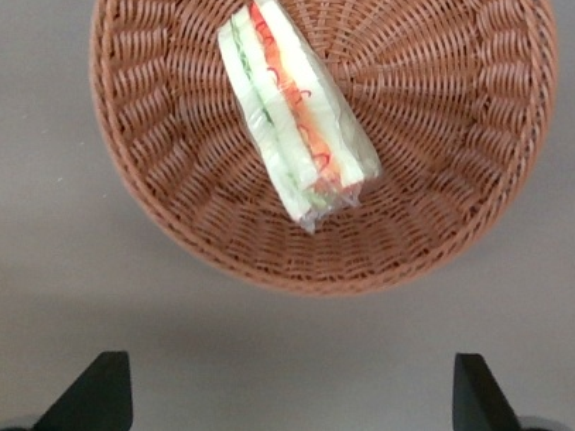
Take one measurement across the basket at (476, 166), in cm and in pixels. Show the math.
True span ≈ 28.7 cm
Opposite edges: (91, 67), (555, 67)
Span in pixels = 555 − 91 = 464 px
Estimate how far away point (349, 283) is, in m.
0.389
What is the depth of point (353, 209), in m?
0.416
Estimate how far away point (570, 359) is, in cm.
47.3
